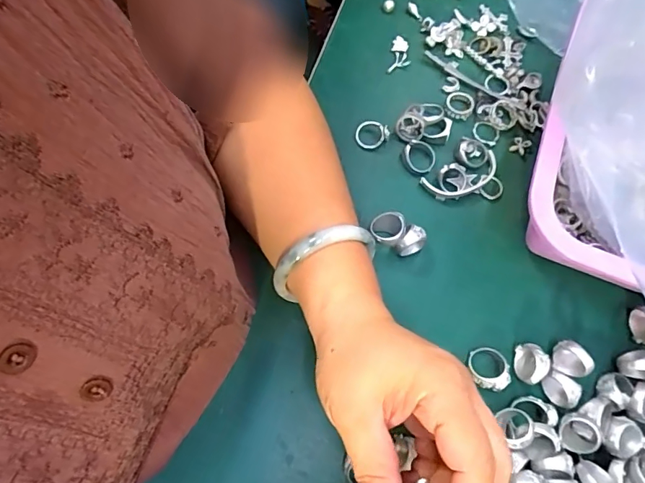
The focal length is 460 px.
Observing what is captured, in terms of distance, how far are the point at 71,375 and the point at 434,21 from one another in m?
0.380

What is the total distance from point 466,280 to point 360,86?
0.599 ft

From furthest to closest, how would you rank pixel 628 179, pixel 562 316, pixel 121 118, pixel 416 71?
pixel 416 71 → pixel 562 316 → pixel 628 179 → pixel 121 118

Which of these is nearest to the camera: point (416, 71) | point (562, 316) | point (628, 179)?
point (628, 179)

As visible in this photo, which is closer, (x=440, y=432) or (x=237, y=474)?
(x=440, y=432)

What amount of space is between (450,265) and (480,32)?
215 millimetres

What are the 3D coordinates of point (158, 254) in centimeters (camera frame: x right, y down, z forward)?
(-7.6, 0.6, 21.2)

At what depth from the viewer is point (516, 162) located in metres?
0.370

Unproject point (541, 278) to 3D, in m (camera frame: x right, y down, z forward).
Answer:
(0.164, 0.028, 0.342)

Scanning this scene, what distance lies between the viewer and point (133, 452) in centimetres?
23.0

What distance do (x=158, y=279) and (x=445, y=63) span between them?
305 millimetres

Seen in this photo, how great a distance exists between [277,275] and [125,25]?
148mm

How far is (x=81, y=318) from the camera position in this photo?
19.2 cm

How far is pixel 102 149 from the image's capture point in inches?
7.29

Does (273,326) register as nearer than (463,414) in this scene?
No

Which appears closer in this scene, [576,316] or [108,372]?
[108,372]

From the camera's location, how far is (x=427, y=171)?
360mm

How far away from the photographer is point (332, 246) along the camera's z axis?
0.262 metres

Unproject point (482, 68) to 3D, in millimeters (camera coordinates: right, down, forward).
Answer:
(137, -148, 392)

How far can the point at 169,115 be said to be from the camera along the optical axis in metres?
0.221

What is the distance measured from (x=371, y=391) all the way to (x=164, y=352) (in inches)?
4.10

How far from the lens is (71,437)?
0.205 metres

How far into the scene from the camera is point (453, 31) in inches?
15.47
